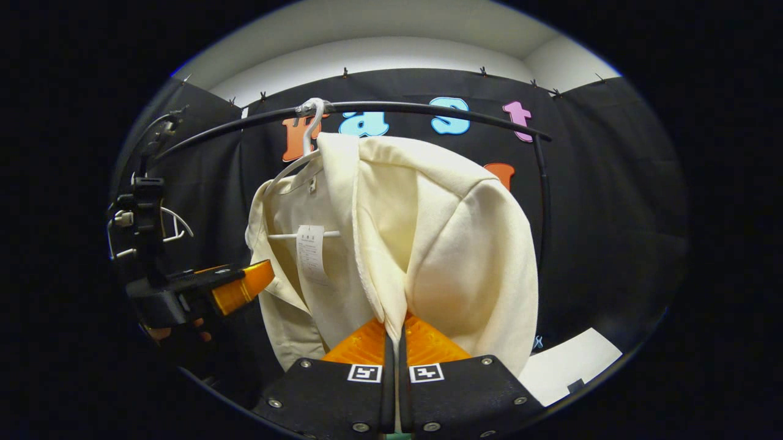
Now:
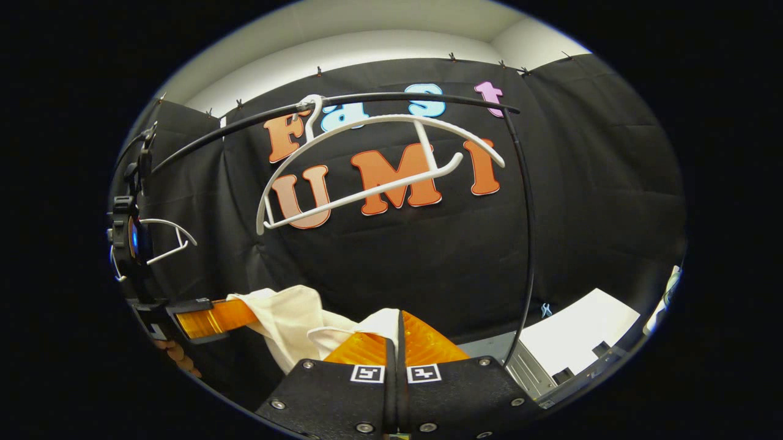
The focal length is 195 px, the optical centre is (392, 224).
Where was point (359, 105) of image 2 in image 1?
[381, 114]
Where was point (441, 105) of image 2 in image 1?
[466, 123]
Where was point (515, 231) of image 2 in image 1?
hidden
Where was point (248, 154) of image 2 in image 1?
[263, 149]
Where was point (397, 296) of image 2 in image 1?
hidden
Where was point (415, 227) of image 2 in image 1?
hidden
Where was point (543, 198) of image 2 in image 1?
[557, 229]
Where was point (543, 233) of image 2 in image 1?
[551, 265]
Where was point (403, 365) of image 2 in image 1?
on the gripper
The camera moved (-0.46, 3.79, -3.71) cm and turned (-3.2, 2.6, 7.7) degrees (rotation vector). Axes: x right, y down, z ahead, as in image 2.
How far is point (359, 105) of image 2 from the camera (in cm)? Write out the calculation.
Same point in image 1: (381, 114)
Lens distortion: too large to triangulate
Depth by eye ≈ 81.9 cm
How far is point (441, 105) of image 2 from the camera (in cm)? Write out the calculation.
Same point in image 1: (466, 123)
Lens distortion: too large to triangulate
Depth by eye ≈ 80.6 cm
